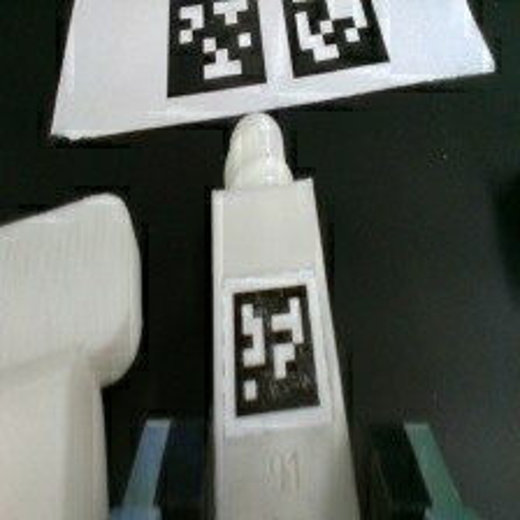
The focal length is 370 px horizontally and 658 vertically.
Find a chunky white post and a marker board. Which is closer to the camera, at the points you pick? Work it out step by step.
Chunky white post: pixel (275, 256), depth ≈ 9.1 cm
Marker board: pixel (256, 59), depth ≈ 18.5 cm
Depths: 9.1 < 18.5
Closer: chunky white post
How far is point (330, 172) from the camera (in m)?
0.157
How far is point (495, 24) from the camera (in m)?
0.191
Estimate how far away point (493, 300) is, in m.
0.134
